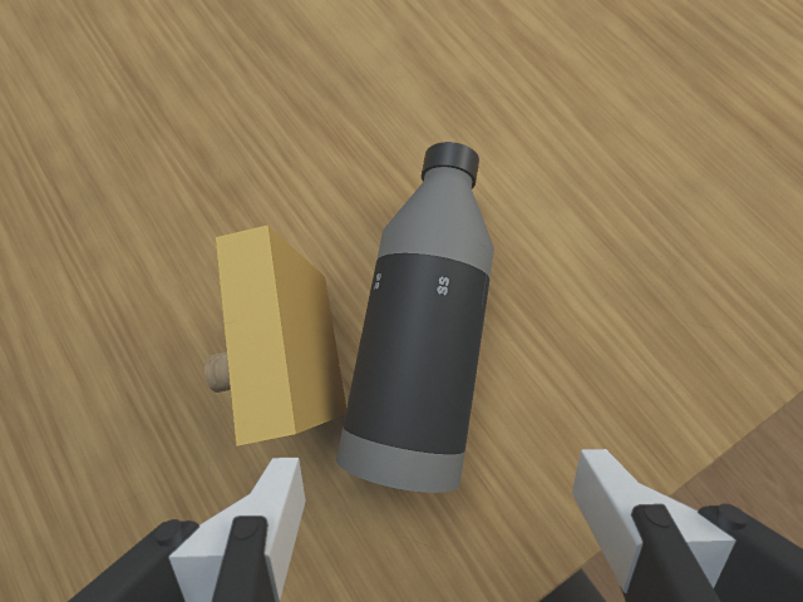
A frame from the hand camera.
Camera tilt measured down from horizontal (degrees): 77 deg
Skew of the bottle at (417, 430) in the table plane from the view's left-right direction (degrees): 80 deg
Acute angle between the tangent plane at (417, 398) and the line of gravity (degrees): 81 deg
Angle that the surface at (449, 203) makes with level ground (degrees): 29 deg
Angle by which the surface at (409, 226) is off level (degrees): 25 deg
